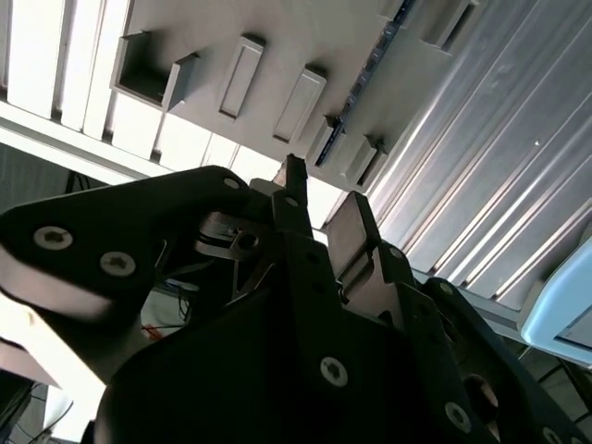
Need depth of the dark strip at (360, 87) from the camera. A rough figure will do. 26 centimeters
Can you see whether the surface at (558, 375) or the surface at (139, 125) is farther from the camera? The surface at (558, 375)
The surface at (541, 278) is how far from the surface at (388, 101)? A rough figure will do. 23 centimeters
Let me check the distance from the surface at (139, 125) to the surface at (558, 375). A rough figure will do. 187 centimeters
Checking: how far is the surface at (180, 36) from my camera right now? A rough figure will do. 25 centimeters
